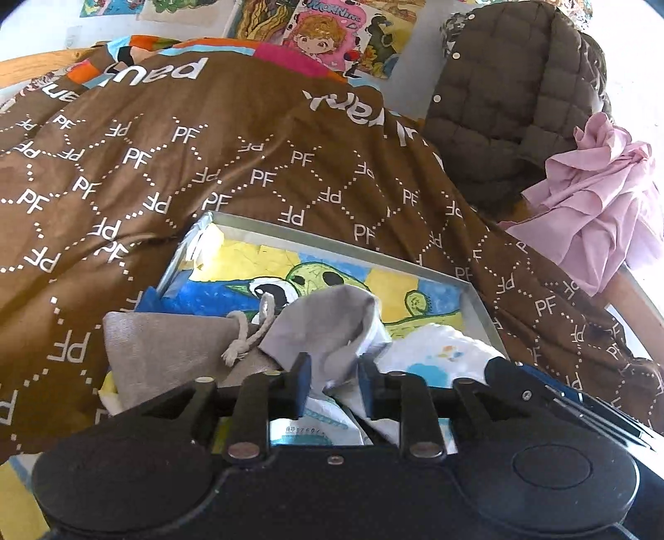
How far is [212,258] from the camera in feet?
1.00

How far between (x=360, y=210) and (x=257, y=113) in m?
0.22

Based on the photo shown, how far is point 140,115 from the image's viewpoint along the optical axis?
12.38 inches

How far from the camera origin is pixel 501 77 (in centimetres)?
52.4

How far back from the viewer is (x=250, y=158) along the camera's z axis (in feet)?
1.24

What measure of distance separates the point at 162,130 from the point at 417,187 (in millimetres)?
392

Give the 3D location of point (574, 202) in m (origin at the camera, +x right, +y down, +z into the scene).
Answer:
(0.394, -0.137, 0.387)

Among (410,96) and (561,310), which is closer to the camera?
(561,310)

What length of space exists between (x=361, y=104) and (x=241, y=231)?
0.34m

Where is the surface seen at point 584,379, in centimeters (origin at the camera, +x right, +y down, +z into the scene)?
(31.8, 12.0, 28.9)

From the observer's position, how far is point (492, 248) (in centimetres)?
44.1

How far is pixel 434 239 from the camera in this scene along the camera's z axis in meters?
0.46

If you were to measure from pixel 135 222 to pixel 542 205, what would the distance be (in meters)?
0.60

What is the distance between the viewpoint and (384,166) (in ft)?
1.50

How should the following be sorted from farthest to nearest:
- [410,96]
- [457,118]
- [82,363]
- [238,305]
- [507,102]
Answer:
[410,96] > [457,118] > [507,102] > [238,305] > [82,363]

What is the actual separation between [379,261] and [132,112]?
40.2cm

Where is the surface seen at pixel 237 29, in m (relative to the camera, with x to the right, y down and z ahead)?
(-0.286, -0.745, 0.635)

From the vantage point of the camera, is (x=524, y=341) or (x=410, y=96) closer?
(x=524, y=341)

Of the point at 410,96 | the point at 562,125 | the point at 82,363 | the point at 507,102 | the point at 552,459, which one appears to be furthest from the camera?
the point at 410,96

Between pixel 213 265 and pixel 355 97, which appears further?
pixel 355 97

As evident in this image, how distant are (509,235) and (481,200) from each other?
186 mm

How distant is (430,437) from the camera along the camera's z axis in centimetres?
6.4

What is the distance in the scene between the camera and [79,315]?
0.582 feet
